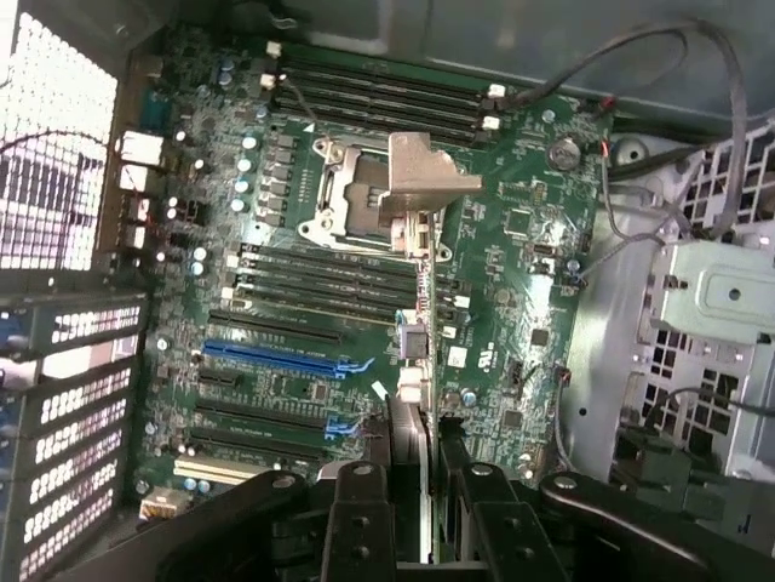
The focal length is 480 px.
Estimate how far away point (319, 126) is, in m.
0.309
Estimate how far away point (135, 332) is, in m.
0.303
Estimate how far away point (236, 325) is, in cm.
31.4
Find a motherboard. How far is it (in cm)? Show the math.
Location: (281, 340)
Endpoints: (153, 258), (573, 323)
Apparent size = sqrt((573 - 153)**2 + (323 - 258)**2) = 425 px
Real size ~ 27.7 cm
Distance from the camera = focal length * real size / apparent size = 480 * 27.7 / 425 = 31.3 cm
